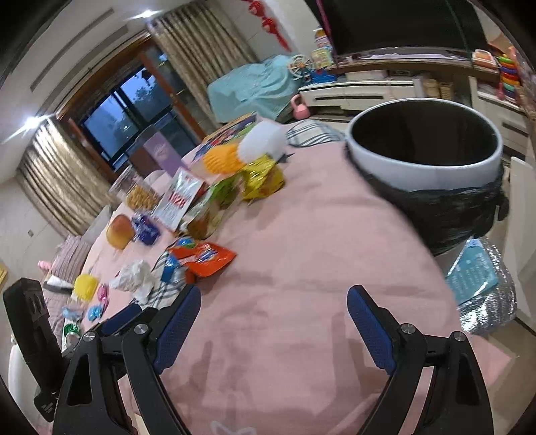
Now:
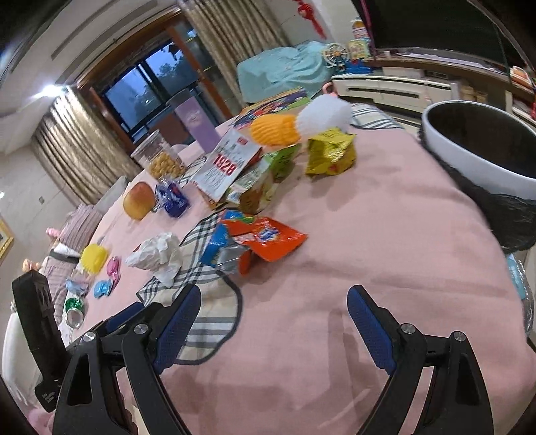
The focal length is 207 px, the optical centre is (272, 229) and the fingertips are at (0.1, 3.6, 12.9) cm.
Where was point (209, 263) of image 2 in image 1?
[169, 282]
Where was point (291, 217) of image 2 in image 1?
[229, 239]
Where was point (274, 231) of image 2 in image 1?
[212, 252]
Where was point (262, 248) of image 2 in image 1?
[200, 267]
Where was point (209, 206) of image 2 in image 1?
[172, 235]
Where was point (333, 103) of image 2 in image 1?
[268, 129]
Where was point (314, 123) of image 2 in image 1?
[253, 151]
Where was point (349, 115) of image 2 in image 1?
[284, 138]
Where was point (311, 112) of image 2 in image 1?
[250, 140]
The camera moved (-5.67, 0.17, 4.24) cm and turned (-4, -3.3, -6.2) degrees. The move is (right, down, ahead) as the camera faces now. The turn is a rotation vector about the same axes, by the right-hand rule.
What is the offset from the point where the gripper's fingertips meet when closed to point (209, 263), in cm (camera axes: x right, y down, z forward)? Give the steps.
Same point in image 1: (169, 282)
Lens distortion: too large to triangulate
Depth ≈ 18.4 cm
Right of the camera ≈ -5.9 cm
Down from the camera ≈ 3.1 cm
Offset = (right, down, depth) − fingertips = (-5.9, 3.1, 18.4) − (0.1, 3.6, 12.9) = (-6.0, -0.5, 5.5) cm
Between the fingers? no
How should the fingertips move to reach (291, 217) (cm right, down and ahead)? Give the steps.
Same point in image 1: (229, 239)
Lens distortion: small
Without the rotation = (229, 239) rotated by (4, 3.3, 6.2) degrees = (241, 221)
Parallax in x = 241 − 291 = -50 px
Pixels from centre = 241 − 272 = -31 px
Depth = (focal length × move right − pixels from centre × move ahead) / parallax = (207 × (-5.67) − (-31) × 4.24) / (-50) = (-1173.69 − (-131.44)) / (-50) = -1042.25 / (-50) = 20.8 cm
Right of the camera = (x − centre x) × depth / focal length = (291 − 272) × 20.8 / 207 = 1.9 cm
Down from the camera = (y − centre y) × depth / focal length = (217 − 229) × 20.8 / 207 = -1.2 cm
Offset = (right, down, depth) − fingertips = (1.9, -1.2, 20.8) − (0.1, 3.6, 12.9) = (1.8, -4.8, 7.9) cm
Between the fingers? no
